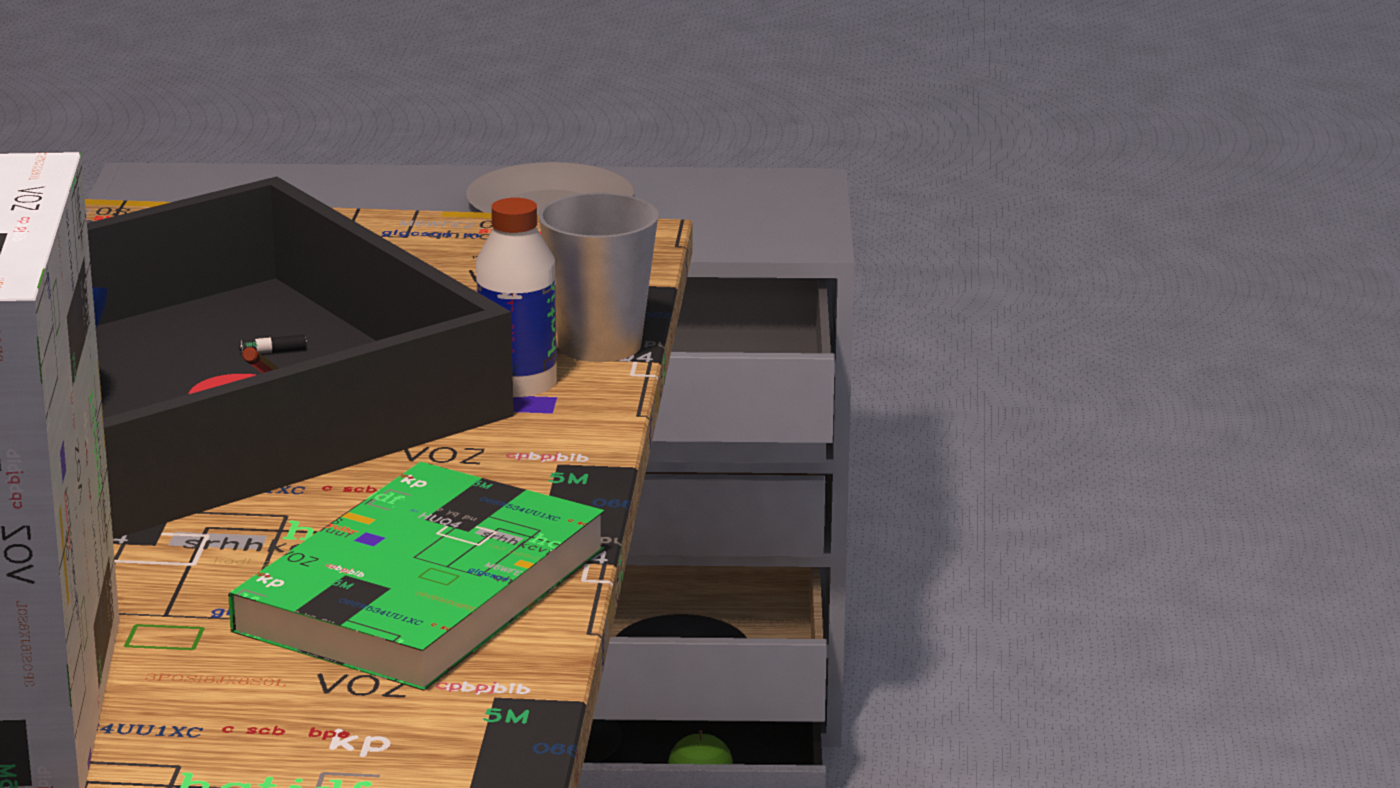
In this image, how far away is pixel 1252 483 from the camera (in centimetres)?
392.2

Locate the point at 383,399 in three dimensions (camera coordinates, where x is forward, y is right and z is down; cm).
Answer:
(203.7, -20.1, 0.3)

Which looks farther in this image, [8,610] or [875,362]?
[875,362]

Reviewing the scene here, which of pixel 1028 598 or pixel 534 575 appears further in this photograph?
pixel 1028 598

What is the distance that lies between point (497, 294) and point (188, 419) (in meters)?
0.249

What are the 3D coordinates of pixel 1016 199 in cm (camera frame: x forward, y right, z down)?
(477.1, 47.0, -28.9)

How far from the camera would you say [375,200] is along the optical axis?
128.86 inches

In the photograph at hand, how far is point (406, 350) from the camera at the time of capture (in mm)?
2035

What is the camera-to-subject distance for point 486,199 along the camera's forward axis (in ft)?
10.644

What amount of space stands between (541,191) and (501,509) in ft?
4.549

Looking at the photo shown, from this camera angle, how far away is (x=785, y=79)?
524.9cm

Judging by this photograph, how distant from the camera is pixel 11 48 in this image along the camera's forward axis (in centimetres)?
537.2

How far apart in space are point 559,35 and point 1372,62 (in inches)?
53.62

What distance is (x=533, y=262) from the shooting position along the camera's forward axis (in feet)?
6.896

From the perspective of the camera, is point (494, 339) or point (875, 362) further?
point (875, 362)

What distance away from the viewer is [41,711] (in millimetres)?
1649

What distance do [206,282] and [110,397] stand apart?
0.174m
